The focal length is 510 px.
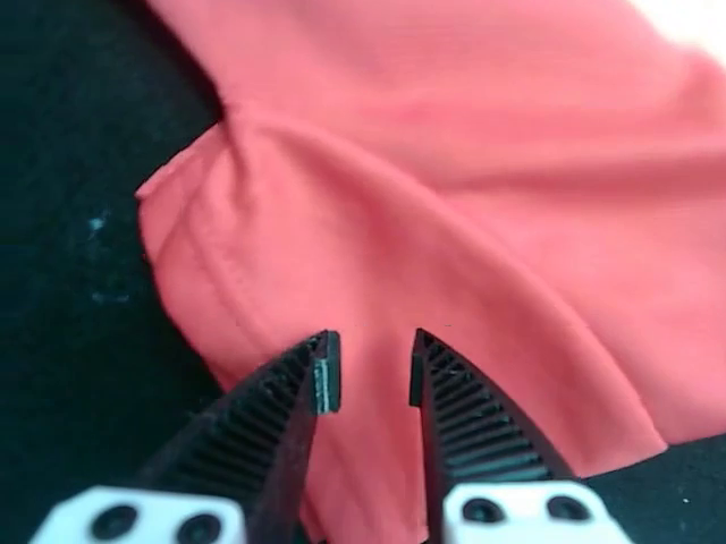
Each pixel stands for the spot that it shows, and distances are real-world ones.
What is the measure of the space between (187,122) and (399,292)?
0.072 metres

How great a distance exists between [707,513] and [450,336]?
0.116 m

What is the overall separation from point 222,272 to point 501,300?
0.072 meters

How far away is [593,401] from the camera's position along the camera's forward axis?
0.437 feet

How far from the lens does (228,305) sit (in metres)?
0.130

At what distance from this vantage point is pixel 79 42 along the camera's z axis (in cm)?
13.5

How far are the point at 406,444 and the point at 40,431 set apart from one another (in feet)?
0.361

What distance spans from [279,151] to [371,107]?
2.6 cm

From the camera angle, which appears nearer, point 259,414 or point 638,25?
point 259,414

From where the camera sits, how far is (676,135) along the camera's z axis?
129 millimetres

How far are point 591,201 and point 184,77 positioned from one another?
0.111 m

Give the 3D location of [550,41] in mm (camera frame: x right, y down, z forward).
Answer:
(48, -55, 128)

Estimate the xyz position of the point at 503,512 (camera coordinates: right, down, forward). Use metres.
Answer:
(0.021, 0.036, 0.074)

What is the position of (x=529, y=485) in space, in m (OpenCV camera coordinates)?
(0.026, 0.034, 0.079)

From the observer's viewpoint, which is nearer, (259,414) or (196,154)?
(259,414)

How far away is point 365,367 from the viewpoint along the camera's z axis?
0.138 metres

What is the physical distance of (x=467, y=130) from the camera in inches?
5.13

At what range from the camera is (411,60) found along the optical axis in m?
0.129

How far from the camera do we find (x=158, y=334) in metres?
0.150

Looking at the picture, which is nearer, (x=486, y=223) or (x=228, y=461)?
(x=228, y=461)

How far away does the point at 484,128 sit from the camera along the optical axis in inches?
5.14
